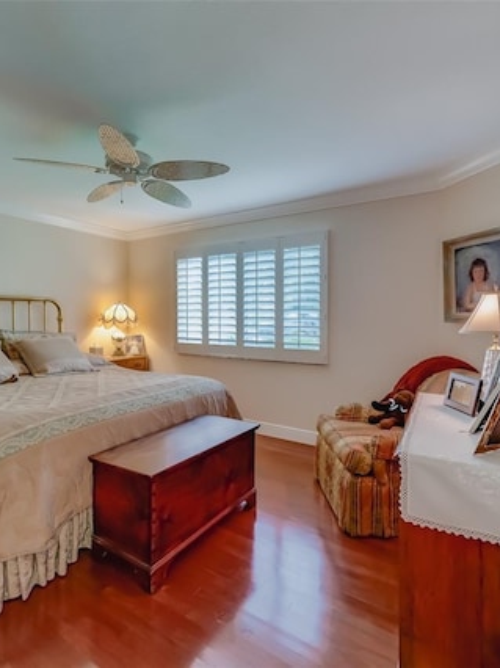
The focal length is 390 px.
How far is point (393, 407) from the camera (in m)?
2.713
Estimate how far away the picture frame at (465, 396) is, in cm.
167.6
